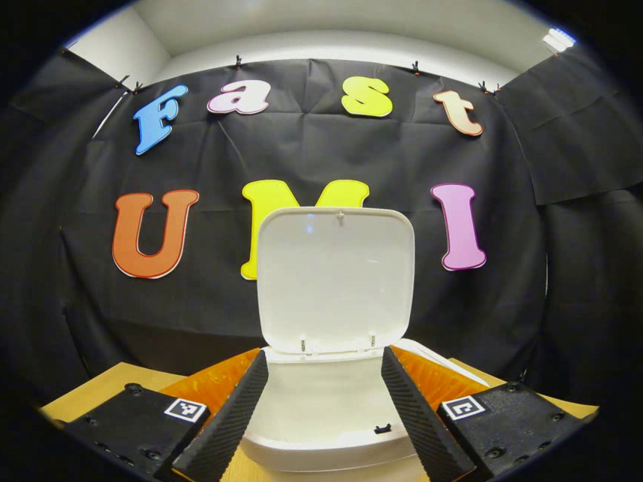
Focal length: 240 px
What's the distance from my viewpoint to the point at (307,121)?
A) 14.3cm B) 67.6cm C) 24.0cm D) 40.3cm
Answer: B
Going by depth from the camera, is the point at (432,177) the nearer one relative to the point at (453,374)?
A) No B) Yes
Answer: A
How far away does the point at (281,100) sit from the point where this was shot?
A) 137.1cm B) 67.6cm
Answer: B
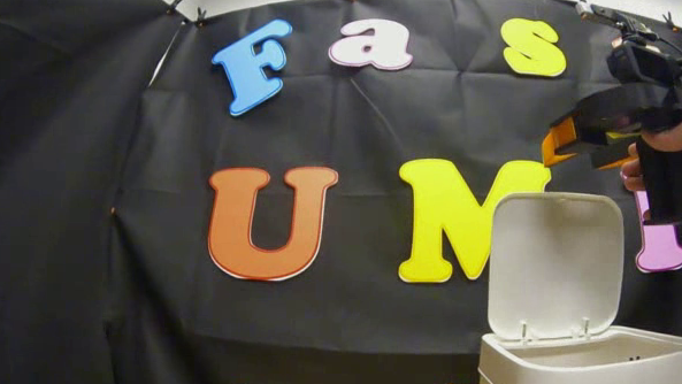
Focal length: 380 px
What's the distance from my viewpoint to the black wall @ (83,281)?
A) 63.6cm B) 113.1cm C) 20.1cm D) 35.8cm
Answer: A
Going by depth from the camera, is the point at (251,27) the nearer one relative to the point at (546,55)?
A) Yes B) No
Answer: B
How far away does the point at (189,206) sit from the point where this was shot?
A) 44.7cm B) 81.6cm
Answer: B
